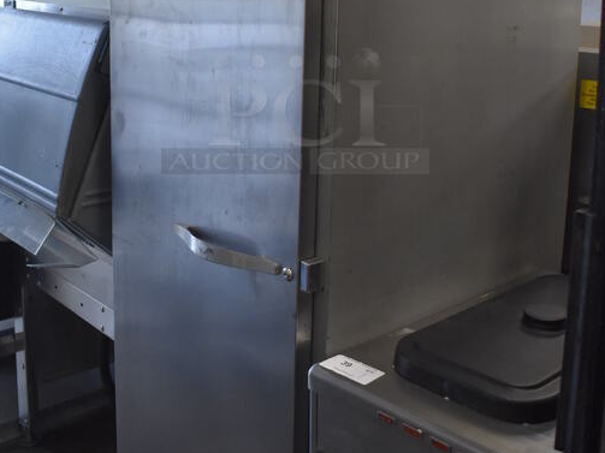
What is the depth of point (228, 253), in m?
1.586
